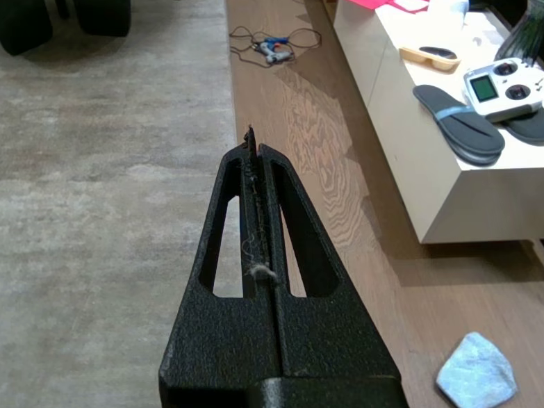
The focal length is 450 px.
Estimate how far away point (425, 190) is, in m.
1.158
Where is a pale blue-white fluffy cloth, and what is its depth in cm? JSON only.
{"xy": [476, 379], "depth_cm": 103.5}
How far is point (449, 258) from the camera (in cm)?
129.6
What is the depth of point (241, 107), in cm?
175.5
